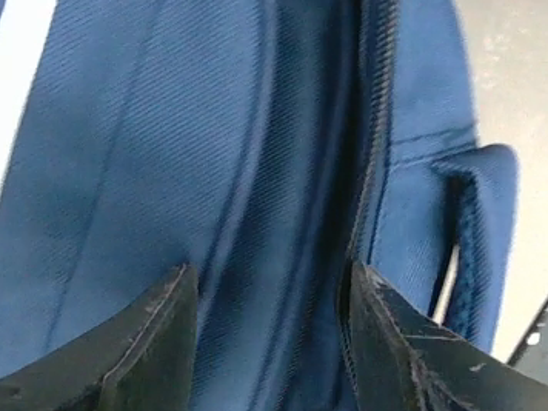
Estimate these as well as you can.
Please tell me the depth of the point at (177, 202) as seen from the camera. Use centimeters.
15.0 centimeters.

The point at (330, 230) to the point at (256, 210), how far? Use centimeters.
2.5 centimeters.

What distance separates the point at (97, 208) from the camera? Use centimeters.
14.2 centimeters.

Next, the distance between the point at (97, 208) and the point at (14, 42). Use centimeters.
4.1 centimeters.

